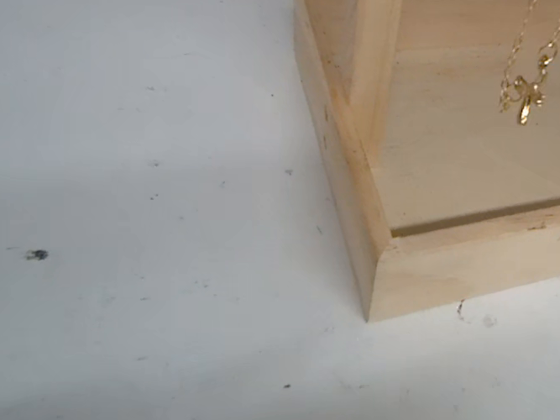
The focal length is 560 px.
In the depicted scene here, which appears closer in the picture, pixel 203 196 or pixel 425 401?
pixel 425 401

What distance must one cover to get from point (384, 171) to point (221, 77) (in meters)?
0.092

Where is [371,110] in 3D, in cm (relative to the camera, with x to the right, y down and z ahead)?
(3.6, -3.6, 21.6)

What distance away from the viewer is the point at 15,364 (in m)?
0.205

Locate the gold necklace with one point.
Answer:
(526,98)

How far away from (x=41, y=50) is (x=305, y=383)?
19.4 cm

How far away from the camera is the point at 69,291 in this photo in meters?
0.220

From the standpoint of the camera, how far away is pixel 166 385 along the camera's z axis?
19.7cm

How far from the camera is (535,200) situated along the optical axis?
0.751 feet

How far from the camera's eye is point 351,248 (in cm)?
21.4

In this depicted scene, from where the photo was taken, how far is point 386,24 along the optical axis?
0.616 ft

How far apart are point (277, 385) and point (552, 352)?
0.096 meters

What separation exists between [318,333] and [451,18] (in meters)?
0.169

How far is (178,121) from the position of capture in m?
0.268

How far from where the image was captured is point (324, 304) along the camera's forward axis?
20.9 centimetres

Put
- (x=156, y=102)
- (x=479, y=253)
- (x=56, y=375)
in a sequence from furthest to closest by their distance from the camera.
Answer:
(x=156, y=102)
(x=56, y=375)
(x=479, y=253)

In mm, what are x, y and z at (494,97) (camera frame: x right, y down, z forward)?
(108, -54, 270)

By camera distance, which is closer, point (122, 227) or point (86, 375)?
point (86, 375)
